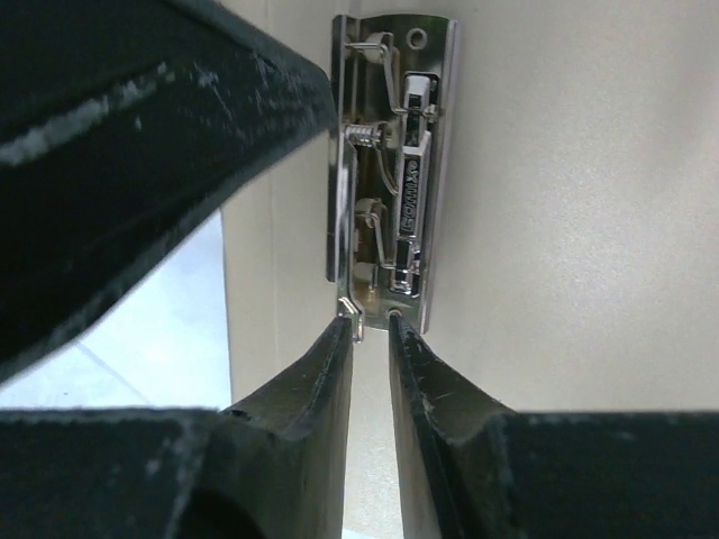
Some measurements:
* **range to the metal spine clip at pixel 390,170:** 5.7 inches
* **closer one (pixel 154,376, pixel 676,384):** pixel 676,384
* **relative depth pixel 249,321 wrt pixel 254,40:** 3.9 inches
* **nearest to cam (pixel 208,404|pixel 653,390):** pixel 653,390
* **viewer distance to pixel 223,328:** 7.4 inches
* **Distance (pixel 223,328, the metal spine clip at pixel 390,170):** 3.6 inches
